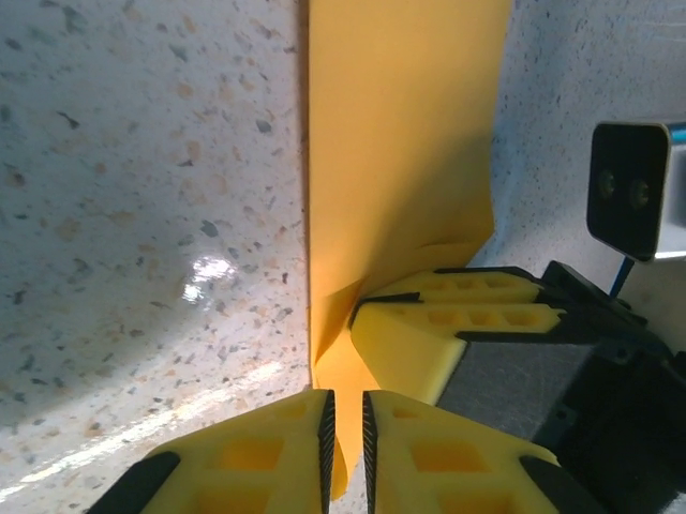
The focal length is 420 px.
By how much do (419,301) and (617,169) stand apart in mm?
78

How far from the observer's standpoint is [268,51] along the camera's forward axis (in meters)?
0.089

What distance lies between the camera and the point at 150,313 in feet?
0.303

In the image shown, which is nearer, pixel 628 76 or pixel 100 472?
pixel 100 472

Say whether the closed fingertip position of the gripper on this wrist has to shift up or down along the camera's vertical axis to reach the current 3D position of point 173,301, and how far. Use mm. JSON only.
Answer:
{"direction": "up", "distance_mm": 24}

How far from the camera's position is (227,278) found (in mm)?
104

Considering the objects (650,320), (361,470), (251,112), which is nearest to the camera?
(251,112)

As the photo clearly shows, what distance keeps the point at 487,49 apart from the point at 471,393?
0.116 metres

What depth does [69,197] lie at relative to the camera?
0.239 feet

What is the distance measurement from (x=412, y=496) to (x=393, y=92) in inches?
4.06

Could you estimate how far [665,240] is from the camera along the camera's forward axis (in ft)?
0.394

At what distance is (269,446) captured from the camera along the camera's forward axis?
7.0 centimetres

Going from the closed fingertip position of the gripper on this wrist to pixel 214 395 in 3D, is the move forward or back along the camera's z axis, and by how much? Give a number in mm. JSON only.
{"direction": "forward", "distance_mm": 23}

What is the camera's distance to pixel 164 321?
0.096m

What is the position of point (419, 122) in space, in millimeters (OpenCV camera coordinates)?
(25, -43, 133)

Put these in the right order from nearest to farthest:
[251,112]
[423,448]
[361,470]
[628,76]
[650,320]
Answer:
[423,448] → [251,112] → [650,320] → [361,470] → [628,76]

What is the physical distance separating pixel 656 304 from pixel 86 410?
6.85 inches

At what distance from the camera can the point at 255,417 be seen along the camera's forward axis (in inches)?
2.95

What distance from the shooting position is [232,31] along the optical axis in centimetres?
8.2

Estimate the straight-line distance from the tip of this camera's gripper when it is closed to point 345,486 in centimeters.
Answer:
12.5

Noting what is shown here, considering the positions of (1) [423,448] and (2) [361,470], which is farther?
(2) [361,470]

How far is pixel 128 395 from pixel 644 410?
0.141 meters

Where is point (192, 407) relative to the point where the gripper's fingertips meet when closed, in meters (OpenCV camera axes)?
(-0.042, 0.006, 0.018)

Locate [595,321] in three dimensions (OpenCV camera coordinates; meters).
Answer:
(0.077, 0.020, 0.126)

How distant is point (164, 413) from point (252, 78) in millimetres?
84

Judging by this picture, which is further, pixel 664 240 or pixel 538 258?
pixel 538 258

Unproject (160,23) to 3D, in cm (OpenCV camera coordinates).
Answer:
(-3.2, -4.1, 7.3)
